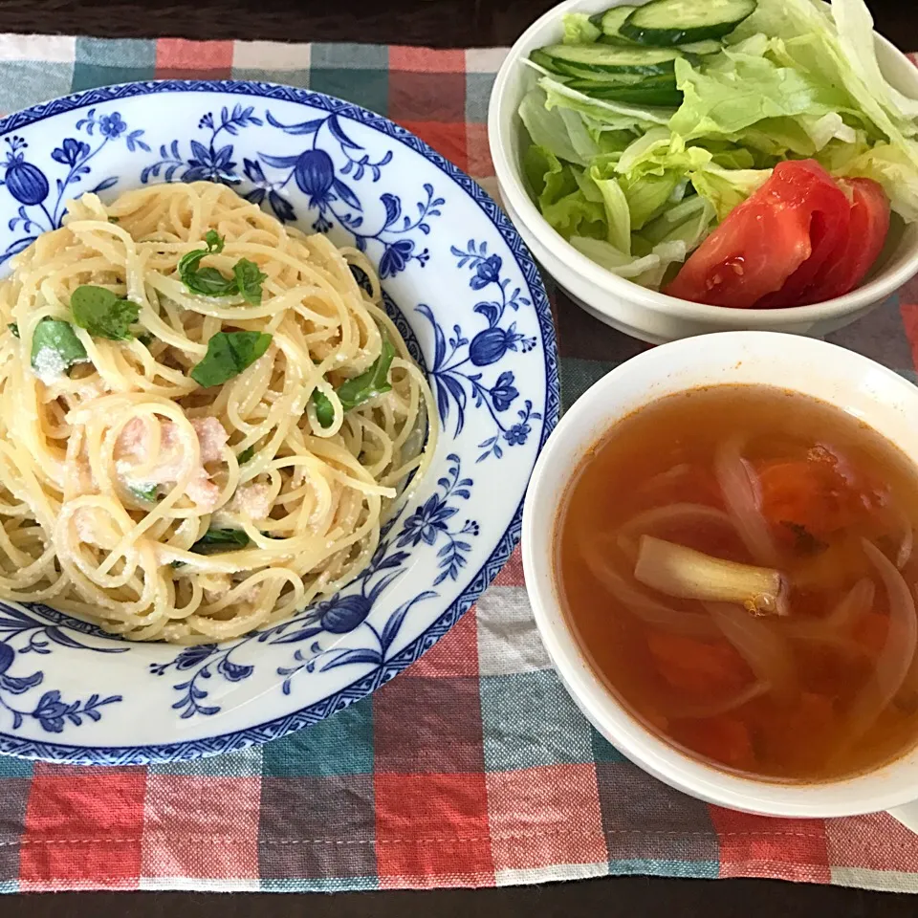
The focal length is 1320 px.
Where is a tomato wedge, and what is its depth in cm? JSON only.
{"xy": [768, 240], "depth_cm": 41.8}
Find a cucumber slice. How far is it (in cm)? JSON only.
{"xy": [614, 58], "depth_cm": 45.3}
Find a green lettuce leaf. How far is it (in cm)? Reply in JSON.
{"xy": [744, 96], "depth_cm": 44.5}
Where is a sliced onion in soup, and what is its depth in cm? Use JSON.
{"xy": [744, 501], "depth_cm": 35.7}
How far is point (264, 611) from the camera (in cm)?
40.9
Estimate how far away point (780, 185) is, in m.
0.420
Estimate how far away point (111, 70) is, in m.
0.525
